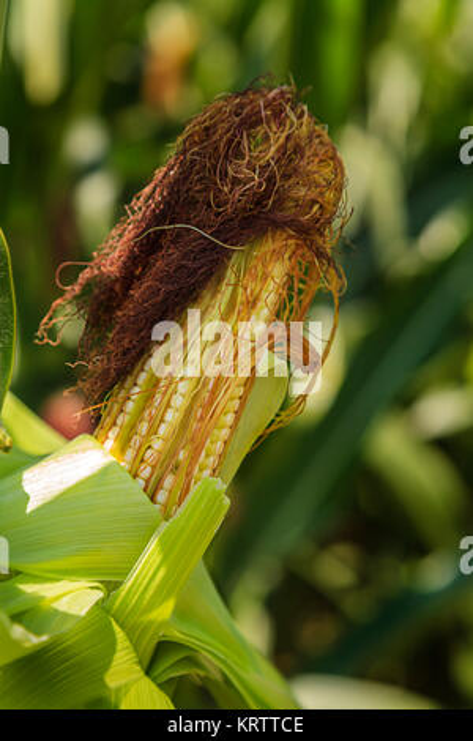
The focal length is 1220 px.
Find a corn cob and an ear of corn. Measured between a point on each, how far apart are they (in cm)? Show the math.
Corn cob: at (216, 267), depth ≈ 40.8 cm
Ear of corn: at (210, 405), depth ≈ 41.5 cm
Difference across the image ≈ 4.7 cm
Depth difference = 41.5 - 40.8 = 0.7 cm
Distance = √(difference across the image² + depth difference²) = √(4.7² + 0.7²) = 4.8 cm
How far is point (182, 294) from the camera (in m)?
0.407
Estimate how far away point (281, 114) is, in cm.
41.2
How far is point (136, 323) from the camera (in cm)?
41.3
